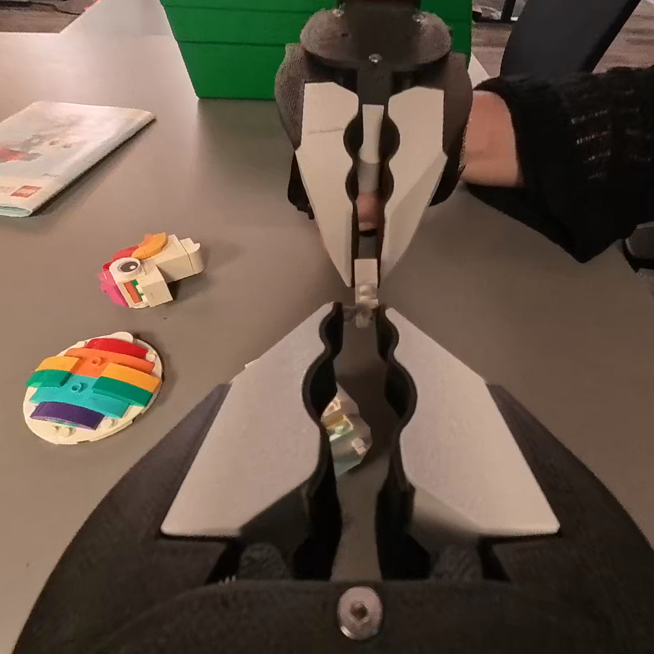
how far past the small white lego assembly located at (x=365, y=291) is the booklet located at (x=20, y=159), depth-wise about 21.0 centimeters
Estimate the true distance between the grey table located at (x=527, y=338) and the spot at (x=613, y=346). about 5.2 centimeters
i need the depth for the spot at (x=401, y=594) about 4.9 centimeters
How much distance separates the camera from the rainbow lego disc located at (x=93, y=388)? about 19.6 centimeters
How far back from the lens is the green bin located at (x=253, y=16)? about 37.4 centimeters
